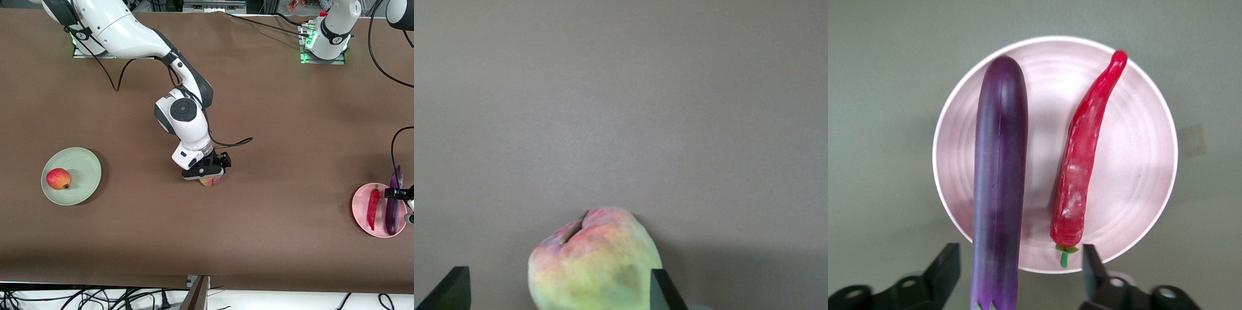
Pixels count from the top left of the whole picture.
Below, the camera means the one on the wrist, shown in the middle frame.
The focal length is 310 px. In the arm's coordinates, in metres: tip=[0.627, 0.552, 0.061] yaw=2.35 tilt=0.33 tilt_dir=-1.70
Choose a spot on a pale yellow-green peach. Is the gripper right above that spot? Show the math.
Pale yellow-green peach: pixel (594, 273)
Where the gripper would land: (562, 275)
Offset right in the image ≈ 0.018 m
Offset up in the image ≈ 0.002 m
Image right, in the arm's axes = (cos(yaw), sin(yaw)) = (cos(2.35), sin(2.35)) = (-0.703, 0.711)
Image up, in the arm's axes = (-sin(yaw), cos(yaw)) = (-0.711, -0.703)
Move = offset right × image right + offset up × image up = 0.018 × (-0.703, 0.711) + 0.002 × (-0.711, -0.703) = (-0.014, 0.011) m
Target = tip + move = (0.627, 0.552) + (-0.014, 0.011) = (0.613, 0.563) m
Distance to move = √((-0.014)² + 0.011²) = 0.018 m
Lined up (within 0.02 m)? 0.018 < 0.02, so yes
